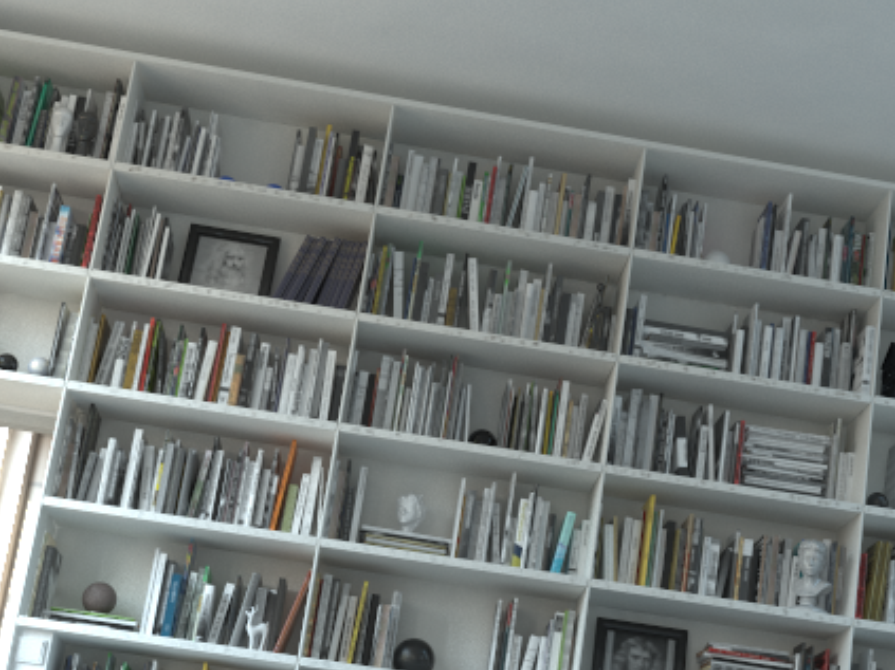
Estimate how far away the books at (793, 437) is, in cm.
621.2
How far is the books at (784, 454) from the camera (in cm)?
620.1
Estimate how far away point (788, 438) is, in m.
6.213
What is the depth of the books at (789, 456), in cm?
619.6
